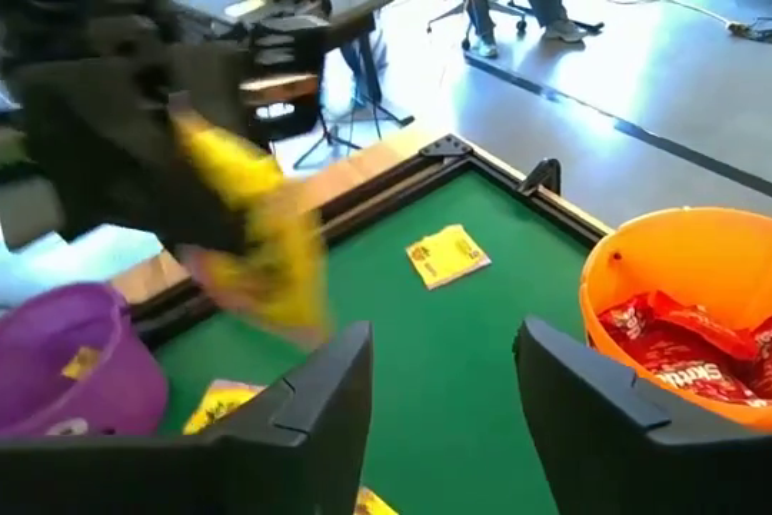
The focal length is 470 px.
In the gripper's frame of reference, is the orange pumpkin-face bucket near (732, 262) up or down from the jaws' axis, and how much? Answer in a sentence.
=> The gripper's vertical error to the orange pumpkin-face bucket near (732, 262), expressed in its own frame, is 79 mm down.
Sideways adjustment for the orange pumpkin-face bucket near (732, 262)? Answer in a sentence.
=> With respect to the gripper tips, the lateral displacement of the orange pumpkin-face bucket near (732, 262) is 255 mm to the right.
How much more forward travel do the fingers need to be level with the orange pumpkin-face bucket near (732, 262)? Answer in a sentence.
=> Along the gripper's pointing direction, the orange pumpkin-face bucket near (732, 262) lies ahead of the fingertips by 253 mm.
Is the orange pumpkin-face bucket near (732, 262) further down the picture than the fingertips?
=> No.
